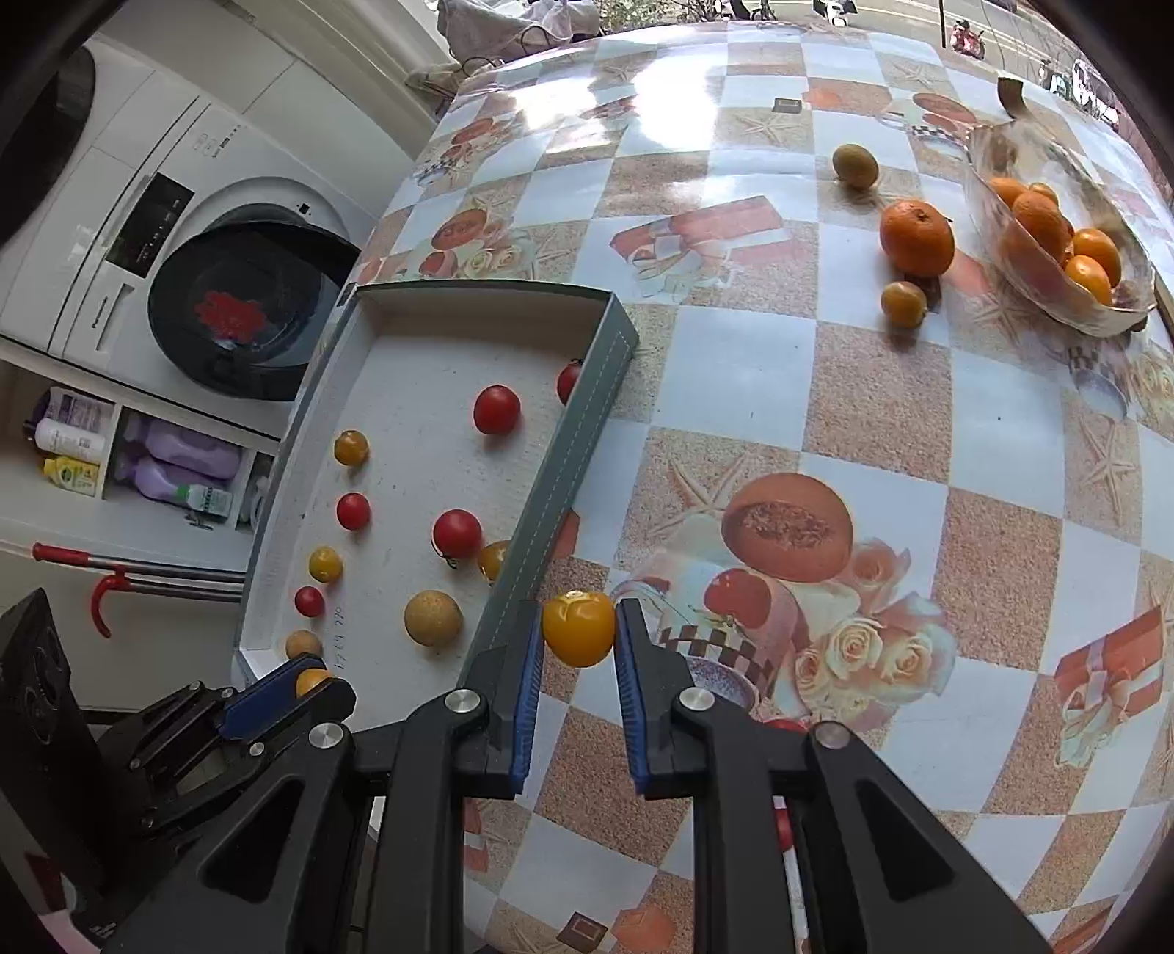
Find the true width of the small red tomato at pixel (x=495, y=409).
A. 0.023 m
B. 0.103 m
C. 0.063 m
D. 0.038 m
A
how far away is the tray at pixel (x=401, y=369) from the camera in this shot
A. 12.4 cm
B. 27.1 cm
B
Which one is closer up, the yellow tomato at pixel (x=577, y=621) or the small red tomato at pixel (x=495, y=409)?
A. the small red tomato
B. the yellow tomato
B
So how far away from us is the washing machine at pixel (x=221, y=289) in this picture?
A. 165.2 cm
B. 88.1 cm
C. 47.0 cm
C
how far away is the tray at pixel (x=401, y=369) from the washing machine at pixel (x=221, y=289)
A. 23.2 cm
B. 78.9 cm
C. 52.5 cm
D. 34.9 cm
C
